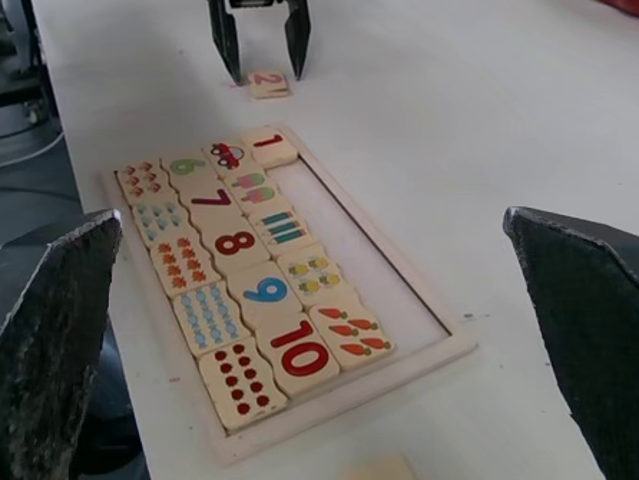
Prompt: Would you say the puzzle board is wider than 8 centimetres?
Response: Yep

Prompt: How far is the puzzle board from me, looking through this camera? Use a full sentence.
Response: The puzzle board has a depth from the camera of 26.9 centimetres.

